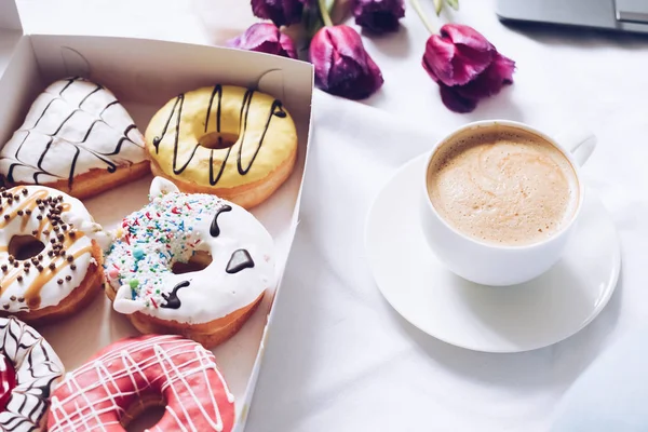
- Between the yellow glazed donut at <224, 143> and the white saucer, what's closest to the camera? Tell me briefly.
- It's the white saucer.
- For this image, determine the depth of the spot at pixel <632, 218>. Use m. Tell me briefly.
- 0.677 meters from the camera.
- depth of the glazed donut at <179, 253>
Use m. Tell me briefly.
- Close to 0.651 meters.
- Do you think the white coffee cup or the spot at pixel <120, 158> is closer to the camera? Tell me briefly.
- The white coffee cup is closer to the camera.
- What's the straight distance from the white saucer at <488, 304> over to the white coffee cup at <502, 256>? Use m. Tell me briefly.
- Estimated: 0.050 meters.
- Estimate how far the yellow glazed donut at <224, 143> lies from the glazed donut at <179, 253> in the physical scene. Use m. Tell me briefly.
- I get 0.111 meters.
